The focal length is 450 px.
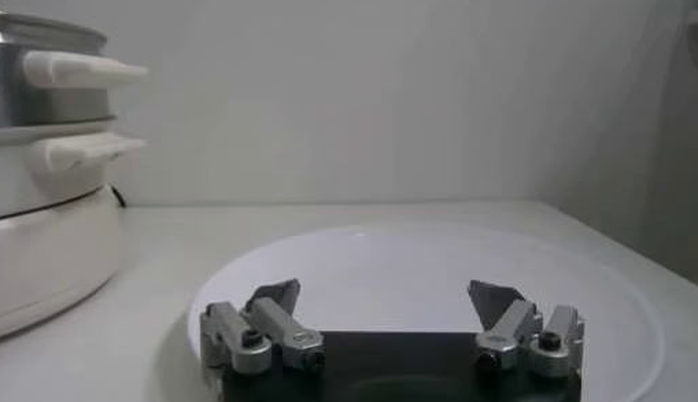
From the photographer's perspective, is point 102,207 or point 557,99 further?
point 557,99

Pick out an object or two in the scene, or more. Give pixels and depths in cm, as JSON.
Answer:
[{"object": "plate", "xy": [375, 272], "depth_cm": 43.7}]

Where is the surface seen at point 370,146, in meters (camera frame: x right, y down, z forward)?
(0.034, -0.085, 0.690)

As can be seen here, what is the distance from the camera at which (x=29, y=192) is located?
1.063 feet

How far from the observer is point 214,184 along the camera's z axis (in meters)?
0.703

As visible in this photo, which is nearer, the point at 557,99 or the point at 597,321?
the point at 597,321

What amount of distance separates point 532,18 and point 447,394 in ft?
2.140

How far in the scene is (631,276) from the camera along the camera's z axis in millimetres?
420

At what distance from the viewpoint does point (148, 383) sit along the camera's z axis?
28.5cm

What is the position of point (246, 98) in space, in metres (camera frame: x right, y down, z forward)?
(-0.153, -0.154, 0.670)

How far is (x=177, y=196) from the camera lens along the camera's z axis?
0.706 m

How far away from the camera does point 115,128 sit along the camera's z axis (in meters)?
0.680

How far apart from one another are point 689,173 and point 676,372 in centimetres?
57.7

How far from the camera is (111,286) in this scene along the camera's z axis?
0.425m

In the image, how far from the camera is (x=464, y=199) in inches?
28.14

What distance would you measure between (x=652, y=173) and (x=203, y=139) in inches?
28.17

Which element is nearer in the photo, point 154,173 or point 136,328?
point 136,328

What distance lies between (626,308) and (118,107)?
68.4cm
